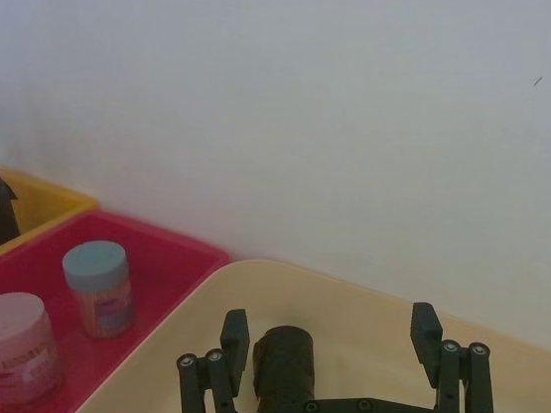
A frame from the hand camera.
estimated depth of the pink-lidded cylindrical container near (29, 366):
27.9 cm
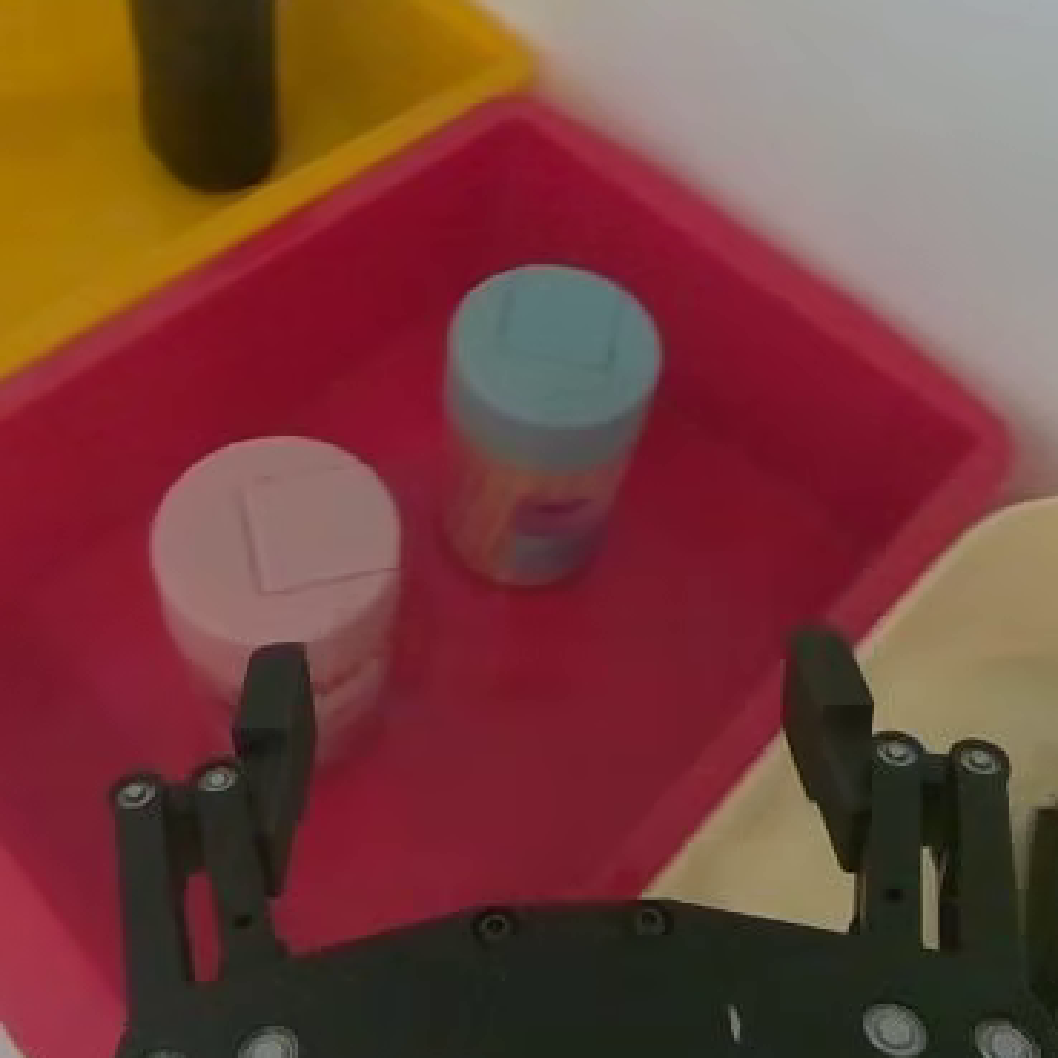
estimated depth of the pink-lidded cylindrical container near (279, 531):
22.5 cm
